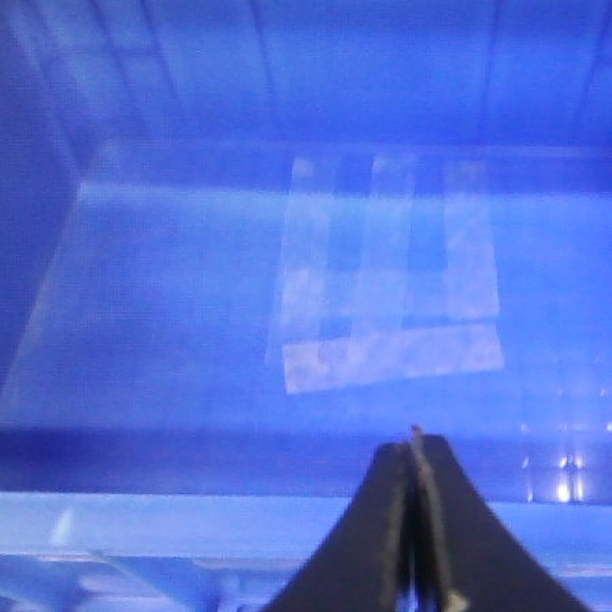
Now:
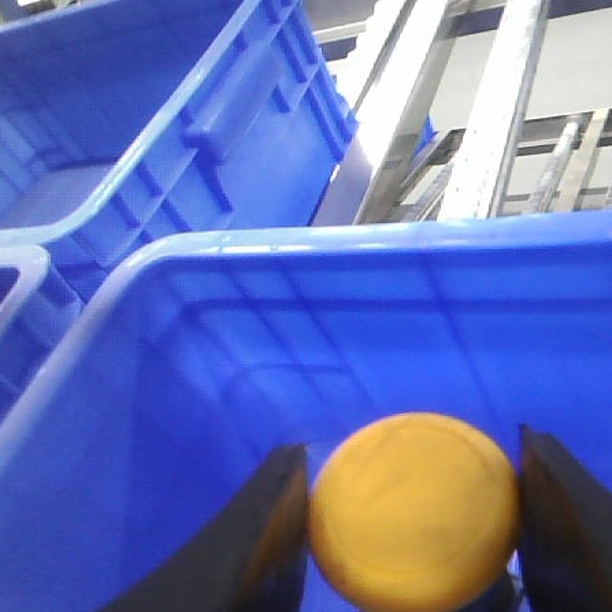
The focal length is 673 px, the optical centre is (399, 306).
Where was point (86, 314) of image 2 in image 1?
out of view
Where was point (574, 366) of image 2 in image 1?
[336, 43]
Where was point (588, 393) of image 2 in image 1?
[344, 71]
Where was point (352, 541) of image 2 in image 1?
out of view
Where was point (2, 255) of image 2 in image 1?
out of view
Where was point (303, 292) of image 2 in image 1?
out of view
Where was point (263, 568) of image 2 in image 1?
on the gripper
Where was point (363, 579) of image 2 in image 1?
out of view
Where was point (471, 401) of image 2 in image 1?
[259, 85]
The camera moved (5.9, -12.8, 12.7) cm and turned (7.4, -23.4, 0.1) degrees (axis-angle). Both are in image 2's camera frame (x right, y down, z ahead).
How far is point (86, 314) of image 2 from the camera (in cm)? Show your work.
Same point in image 1: out of view, so can't triangulate
Depth ≈ 28.5 cm
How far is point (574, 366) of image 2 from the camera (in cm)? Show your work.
Same point in image 1: (336, 43)
Lens distortion: small
Without the rotation = (336, 43) rotated by (-7.4, 23.4, -0.1) degrees = (615, 130)
Disparity in y = 130 - 366 = -236 px
Pixels from centre = 130 - 306 = -176 px
Depth = (focal length · move down - pixels from centre · move ahead) / disparity = (673 · (-12.8) - (-176) · 12.7) / (-236) = (-8614.4 - (-2235.2)) / (-236) = -6379.2 / (-236) = 27.0 cm
